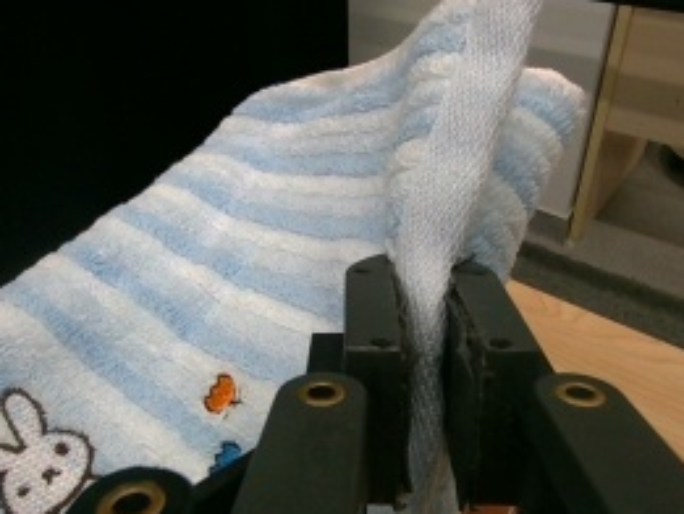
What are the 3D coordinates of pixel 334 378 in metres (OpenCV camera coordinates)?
(-0.001, 0.015, 0.071)

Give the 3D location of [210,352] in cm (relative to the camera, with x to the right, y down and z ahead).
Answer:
(-2.9, 2.1, 12.6)

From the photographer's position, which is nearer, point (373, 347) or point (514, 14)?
point (373, 347)

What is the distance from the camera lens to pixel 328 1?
1369 mm

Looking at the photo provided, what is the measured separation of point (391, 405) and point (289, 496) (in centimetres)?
2.7

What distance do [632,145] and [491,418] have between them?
1761mm

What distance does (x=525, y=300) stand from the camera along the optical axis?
45.9cm

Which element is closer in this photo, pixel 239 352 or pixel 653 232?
pixel 239 352

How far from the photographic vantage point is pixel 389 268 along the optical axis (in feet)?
0.335

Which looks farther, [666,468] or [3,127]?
[3,127]

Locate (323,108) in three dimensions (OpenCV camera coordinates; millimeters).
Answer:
(-5, -46, 178)

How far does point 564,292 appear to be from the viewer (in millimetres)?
1317

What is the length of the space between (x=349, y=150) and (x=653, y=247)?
4.871 ft

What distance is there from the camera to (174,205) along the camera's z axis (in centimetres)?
16.6

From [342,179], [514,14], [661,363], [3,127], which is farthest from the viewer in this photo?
[3,127]

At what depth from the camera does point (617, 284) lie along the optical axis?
4.342 feet

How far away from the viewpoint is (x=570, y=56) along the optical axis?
1.243 meters

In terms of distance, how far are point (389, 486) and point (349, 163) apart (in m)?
0.101

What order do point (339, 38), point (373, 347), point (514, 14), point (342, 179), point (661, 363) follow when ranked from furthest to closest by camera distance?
1. point (339, 38)
2. point (661, 363)
3. point (342, 179)
4. point (514, 14)
5. point (373, 347)

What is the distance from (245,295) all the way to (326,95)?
0.074 meters

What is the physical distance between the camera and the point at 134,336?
0.429ft

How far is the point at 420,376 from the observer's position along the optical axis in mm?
92

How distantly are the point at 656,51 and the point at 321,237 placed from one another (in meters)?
1.265
